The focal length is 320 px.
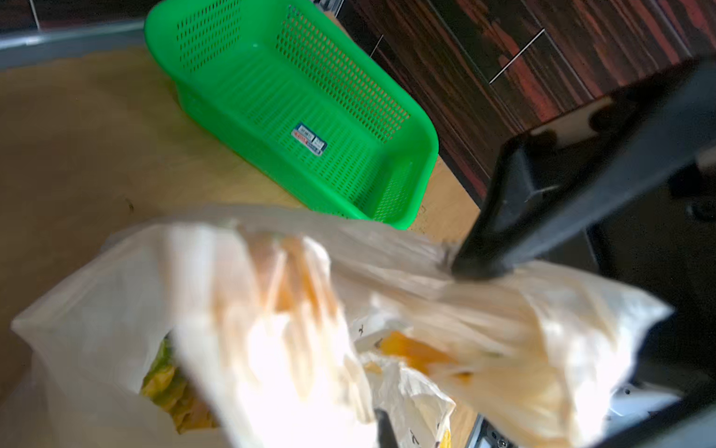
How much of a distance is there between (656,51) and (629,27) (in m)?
0.050

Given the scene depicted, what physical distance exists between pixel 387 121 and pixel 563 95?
0.300m

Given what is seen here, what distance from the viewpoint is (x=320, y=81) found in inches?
21.84

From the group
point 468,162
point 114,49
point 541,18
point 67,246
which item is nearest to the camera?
point 67,246

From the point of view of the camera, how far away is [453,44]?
0.614m

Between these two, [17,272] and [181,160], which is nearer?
[17,272]

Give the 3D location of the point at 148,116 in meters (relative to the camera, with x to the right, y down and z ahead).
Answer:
(-0.260, -0.124, 0.409)

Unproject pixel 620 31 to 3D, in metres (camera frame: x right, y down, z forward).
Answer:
(0.384, -0.263, 0.473)

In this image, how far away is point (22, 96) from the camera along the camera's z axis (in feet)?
1.153

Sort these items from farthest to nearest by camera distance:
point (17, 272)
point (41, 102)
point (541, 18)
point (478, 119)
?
1. point (478, 119)
2. point (541, 18)
3. point (41, 102)
4. point (17, 272)

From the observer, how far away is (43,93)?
36.2 cm

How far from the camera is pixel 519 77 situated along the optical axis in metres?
0.574

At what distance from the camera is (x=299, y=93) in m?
0.547

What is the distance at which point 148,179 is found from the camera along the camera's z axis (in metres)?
0.380

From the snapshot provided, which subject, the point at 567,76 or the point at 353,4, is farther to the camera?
the point at 353,4

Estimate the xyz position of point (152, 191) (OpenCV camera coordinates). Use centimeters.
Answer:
(-23.9, -3.4, 37.7)

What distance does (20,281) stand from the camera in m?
0.290

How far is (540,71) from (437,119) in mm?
203

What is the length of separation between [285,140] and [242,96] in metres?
0.084

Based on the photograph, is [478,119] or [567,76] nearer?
[567,76]

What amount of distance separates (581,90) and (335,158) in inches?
16.44

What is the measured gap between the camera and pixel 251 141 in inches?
14.75

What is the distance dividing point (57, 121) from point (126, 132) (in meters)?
0.060
